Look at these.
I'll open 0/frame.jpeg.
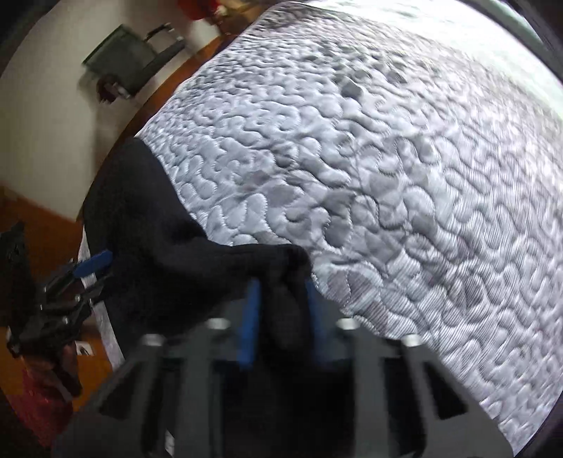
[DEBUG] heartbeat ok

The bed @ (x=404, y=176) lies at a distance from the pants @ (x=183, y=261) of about 16.7 centimetres.
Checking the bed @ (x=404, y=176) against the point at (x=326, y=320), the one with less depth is the point at (x=326, y=320).
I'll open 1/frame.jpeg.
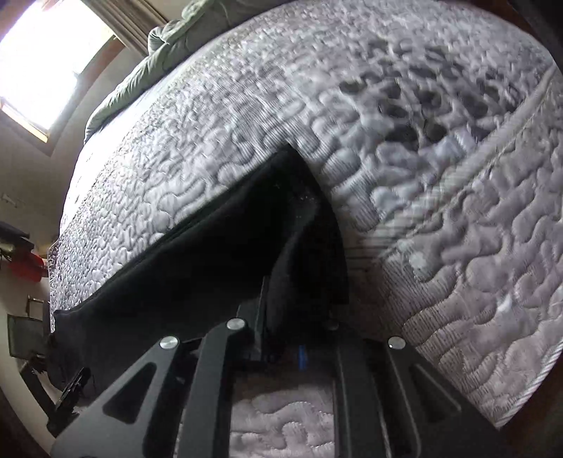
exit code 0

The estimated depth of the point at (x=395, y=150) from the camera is 11.7 centimetres.
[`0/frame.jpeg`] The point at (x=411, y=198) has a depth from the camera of 13.2 centimetres.
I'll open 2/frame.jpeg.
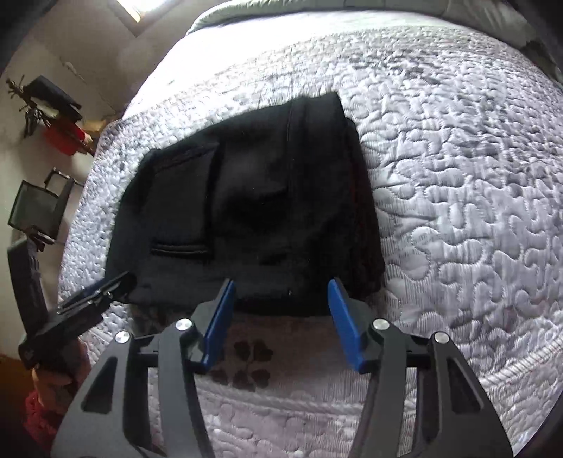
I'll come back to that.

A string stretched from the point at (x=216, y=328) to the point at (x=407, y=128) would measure 23.1 centimetres.
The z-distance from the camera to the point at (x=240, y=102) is 29.8 centimetres.
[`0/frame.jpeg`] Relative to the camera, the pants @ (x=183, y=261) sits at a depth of 13.1 centimetres.
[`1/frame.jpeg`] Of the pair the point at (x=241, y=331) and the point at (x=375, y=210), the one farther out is the point at (x=375, y=210).
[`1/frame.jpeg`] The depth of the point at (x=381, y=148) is 12.0 centimetres.
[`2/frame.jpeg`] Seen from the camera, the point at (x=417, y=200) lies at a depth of 15.1 centimetres.
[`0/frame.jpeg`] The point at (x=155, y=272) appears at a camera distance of 13.9 centimetres.
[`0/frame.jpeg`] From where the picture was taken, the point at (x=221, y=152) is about 21.1 centimetres away.
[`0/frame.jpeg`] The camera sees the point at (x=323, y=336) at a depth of 7.0 centimetres.
